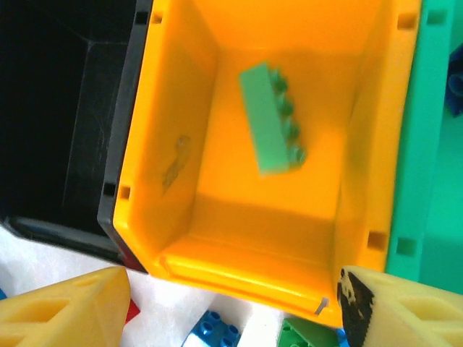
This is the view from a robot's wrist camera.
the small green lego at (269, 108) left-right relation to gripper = right
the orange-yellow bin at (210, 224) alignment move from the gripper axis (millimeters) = 15 left, 52 down
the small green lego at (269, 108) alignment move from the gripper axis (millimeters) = 23 right, 33 up
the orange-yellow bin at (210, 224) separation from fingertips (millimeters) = 115
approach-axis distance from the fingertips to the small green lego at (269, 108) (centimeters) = 10.1
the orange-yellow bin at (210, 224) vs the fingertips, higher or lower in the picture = higher
